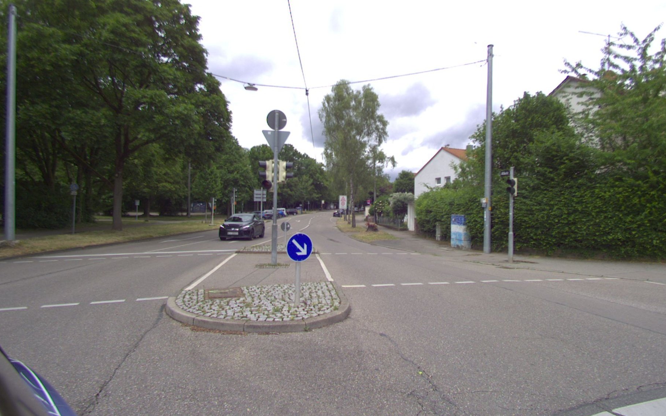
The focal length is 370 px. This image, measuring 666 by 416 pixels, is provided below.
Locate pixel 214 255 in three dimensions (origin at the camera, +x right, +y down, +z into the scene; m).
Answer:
(-4.67, 1.83, 14.52)

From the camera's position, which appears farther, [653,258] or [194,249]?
[194,249]

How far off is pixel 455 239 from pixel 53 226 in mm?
25673

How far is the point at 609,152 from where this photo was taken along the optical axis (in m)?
13.1

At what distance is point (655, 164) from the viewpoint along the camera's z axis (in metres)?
12.6

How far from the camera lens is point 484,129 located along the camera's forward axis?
18625 millimetres

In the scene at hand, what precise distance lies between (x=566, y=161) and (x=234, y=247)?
48.8ft

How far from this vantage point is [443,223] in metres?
21.2

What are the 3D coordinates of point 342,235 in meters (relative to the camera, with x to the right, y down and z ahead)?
(0.83, 2.28, 31.77)

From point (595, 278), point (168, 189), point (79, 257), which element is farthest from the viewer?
point (168, 189)

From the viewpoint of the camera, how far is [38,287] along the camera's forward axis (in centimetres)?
844

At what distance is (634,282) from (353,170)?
25851mm

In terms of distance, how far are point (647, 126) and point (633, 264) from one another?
4.56m

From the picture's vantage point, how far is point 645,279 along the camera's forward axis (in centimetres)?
991

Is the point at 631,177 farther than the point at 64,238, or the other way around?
the point at 64,238

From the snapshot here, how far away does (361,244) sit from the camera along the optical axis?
21.7 m

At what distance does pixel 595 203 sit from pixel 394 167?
22959 millimetres

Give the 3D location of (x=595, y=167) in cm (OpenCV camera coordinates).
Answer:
(990, -146, 1374)

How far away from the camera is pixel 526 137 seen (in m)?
16.4

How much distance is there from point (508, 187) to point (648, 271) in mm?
5522

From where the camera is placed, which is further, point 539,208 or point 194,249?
point 194,249

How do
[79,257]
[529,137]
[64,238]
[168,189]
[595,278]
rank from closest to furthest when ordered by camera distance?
[595,278] → [79,257] → [529,137] → [64,238] → [168,189]

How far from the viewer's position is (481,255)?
16.4 metres
